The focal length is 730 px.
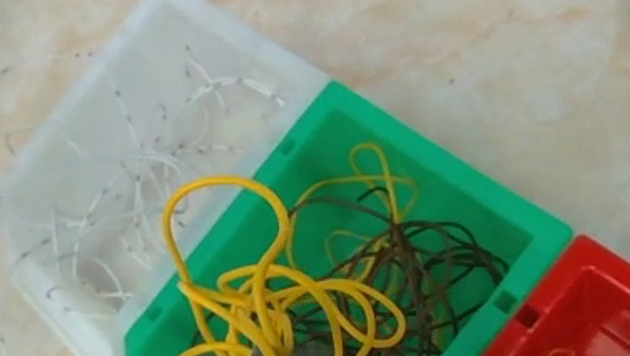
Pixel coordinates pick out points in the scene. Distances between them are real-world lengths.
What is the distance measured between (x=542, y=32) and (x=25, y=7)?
359 millimetres

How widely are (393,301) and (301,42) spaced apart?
18.5 cm

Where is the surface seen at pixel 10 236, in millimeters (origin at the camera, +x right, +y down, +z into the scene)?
(-158, 31, 374)

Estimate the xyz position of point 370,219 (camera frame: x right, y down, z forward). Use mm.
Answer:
(25, 20, 329)

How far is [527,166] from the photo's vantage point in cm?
34.9

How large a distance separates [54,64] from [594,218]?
35.8 centimetres

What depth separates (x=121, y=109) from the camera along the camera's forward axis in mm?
379

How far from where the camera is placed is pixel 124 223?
41.9cm

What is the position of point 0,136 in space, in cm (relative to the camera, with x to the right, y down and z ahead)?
(-21.0, -2.7, 48.8)

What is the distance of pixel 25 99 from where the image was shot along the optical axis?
19.38 inches

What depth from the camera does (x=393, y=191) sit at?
1.001ft

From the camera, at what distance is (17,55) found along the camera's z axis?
1.681 feet

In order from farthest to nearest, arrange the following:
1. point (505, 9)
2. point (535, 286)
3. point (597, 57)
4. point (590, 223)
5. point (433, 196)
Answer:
point (505, 9) → point (597, 57) → point (590, 223) → point (433, 196) → point (535, 286)

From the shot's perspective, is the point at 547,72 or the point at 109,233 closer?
the point at 547,72

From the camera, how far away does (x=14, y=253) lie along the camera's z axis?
37.9cm

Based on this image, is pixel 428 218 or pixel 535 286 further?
pixel 428 218

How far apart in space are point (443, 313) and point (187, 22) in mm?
187

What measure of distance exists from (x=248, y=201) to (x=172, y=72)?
116 mm

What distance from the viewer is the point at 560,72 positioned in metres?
0.362

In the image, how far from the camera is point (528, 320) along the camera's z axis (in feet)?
0.811

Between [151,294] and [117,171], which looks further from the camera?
[117,171]

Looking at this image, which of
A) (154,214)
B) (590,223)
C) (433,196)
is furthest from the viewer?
(154,214)

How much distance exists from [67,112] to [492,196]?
21.4cm
